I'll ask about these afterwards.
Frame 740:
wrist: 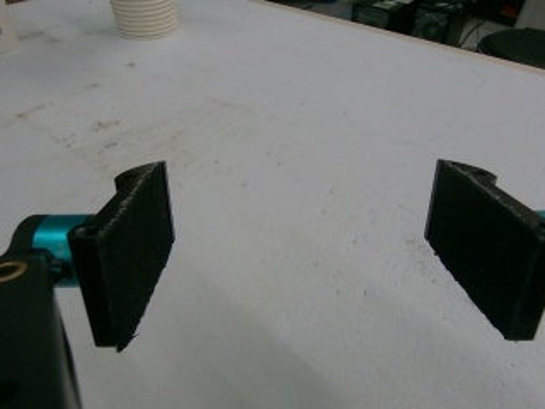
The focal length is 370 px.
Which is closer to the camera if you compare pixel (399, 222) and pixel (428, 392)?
Pixel (428, 392)

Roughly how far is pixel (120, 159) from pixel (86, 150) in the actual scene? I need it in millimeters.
30 mm

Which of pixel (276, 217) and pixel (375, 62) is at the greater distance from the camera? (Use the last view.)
Pixel (375, 62)

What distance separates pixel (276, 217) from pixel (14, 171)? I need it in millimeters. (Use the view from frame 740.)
184 mm

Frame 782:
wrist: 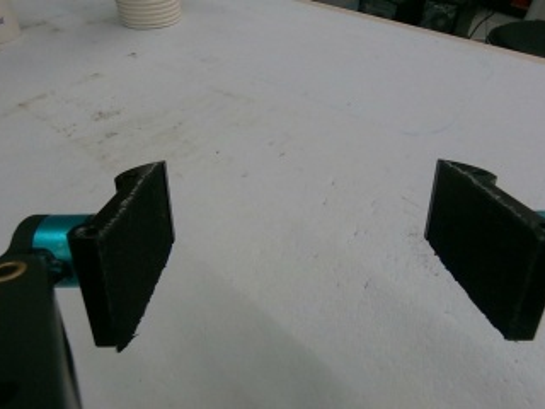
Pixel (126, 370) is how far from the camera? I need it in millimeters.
151 mm

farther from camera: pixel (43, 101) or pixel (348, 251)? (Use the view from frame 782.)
Pixel (43, 101)

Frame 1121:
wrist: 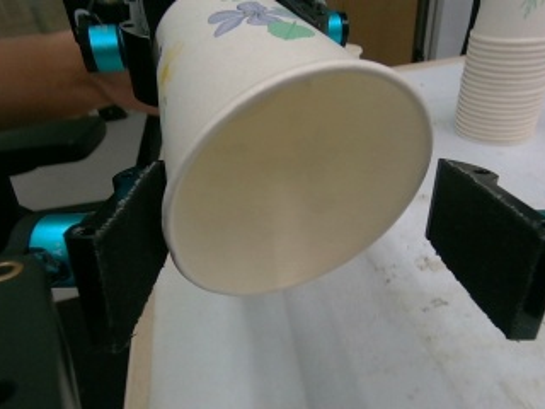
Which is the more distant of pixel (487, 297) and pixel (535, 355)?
Pixel (535, 355)

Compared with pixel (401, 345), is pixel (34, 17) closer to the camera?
No

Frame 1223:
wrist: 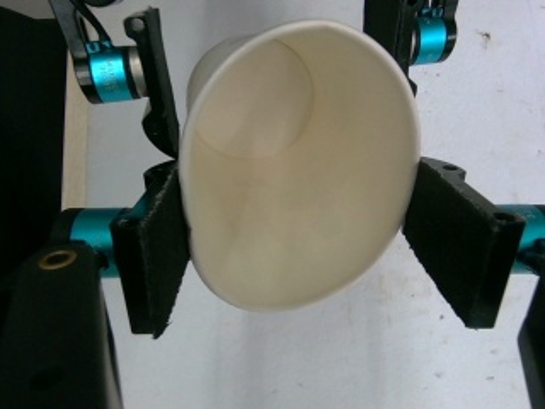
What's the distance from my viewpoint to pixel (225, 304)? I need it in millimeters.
200 mm

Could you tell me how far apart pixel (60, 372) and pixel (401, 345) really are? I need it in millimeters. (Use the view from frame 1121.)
179 mm

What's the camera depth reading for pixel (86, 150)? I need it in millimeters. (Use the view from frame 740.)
268 mm

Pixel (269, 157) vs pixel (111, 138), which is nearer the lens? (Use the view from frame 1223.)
Pixel (269, 157)

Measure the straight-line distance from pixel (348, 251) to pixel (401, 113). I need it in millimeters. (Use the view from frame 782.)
150 mm

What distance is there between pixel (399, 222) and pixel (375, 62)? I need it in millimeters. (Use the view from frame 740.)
229 mm

